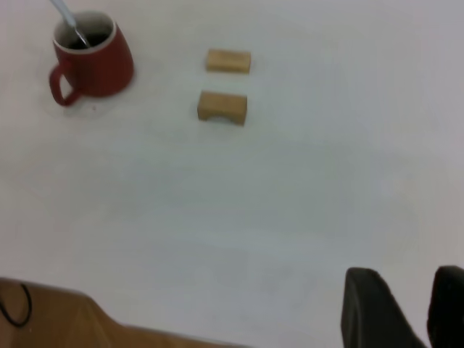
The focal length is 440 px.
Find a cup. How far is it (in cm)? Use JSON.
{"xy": [98, 64], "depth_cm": 55.1}
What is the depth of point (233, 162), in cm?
54.3
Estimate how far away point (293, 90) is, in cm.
59.7
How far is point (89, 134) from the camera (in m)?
0.565
